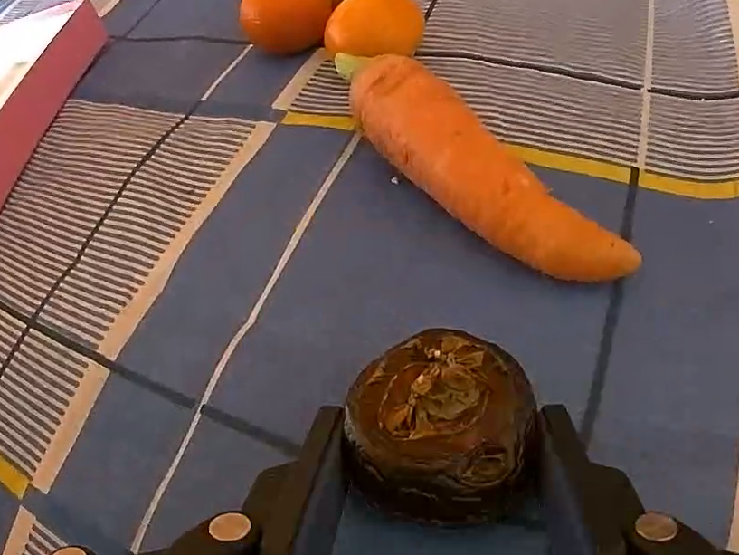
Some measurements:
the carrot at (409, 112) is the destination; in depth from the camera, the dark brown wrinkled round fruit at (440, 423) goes farther
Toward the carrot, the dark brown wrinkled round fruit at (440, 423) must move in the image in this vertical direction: up.
